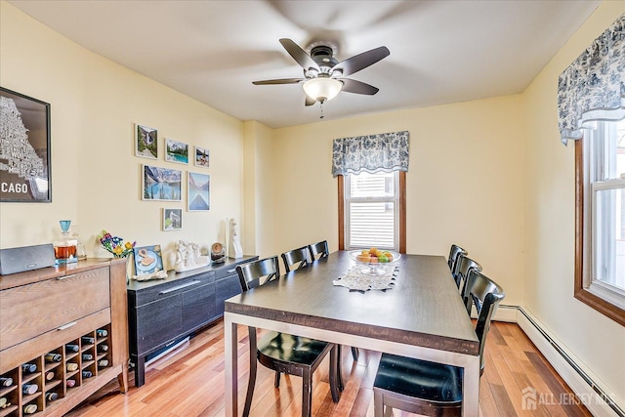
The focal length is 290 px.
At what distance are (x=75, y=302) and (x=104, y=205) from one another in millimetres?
931

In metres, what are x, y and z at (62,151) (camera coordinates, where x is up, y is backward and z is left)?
(0.41, -2.05, 1.80)

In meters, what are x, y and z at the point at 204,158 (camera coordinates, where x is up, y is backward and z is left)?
(0.58, -3.34, 1.26)

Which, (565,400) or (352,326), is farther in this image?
(565,400)

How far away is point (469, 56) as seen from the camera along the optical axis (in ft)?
7.61

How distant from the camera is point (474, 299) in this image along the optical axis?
1.54 m

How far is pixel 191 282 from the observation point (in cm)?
258

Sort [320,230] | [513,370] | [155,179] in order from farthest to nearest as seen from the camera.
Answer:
[320,230] → [155,179] → [513,370]

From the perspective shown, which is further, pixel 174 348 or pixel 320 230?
pixel 320 230

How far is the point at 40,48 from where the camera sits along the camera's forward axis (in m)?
1.91

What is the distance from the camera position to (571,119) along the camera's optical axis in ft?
6.44

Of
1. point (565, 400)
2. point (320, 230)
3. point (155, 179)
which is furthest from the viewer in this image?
point (320, 230)

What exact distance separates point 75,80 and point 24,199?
37.6 inches

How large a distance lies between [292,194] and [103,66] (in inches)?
102

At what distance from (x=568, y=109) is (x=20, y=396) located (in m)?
3.69

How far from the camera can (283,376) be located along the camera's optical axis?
2199 mm

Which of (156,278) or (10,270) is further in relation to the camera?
(156,278)

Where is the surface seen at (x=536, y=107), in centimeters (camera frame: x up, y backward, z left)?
(97, -276, -217)

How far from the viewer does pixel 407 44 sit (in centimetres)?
216

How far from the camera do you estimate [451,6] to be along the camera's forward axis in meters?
1.74

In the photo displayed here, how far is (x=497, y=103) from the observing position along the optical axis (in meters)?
3.21

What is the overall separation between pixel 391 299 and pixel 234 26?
199 centimetres

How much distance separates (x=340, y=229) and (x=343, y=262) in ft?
4.45
